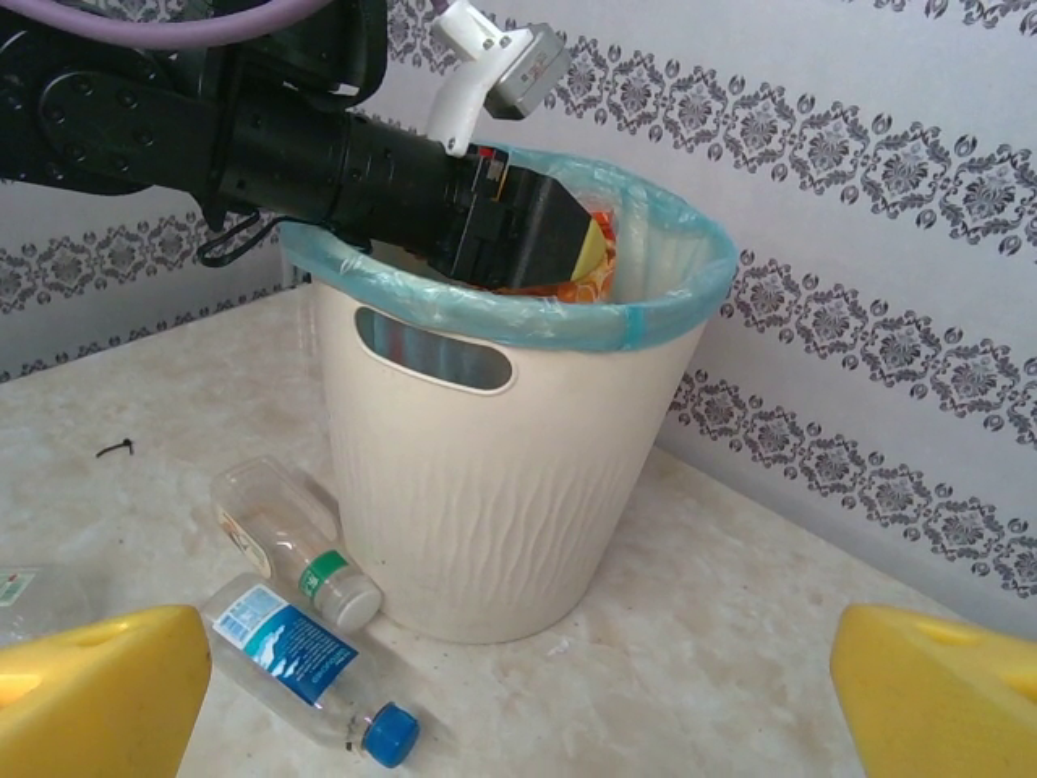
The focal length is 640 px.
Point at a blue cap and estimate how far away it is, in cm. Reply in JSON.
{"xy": [394, 730], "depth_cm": 37.8}
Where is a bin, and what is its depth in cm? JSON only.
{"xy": [495, 420], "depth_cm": 33.2}
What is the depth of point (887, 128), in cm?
48.7
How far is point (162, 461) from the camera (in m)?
0.578
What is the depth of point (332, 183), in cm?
28.6
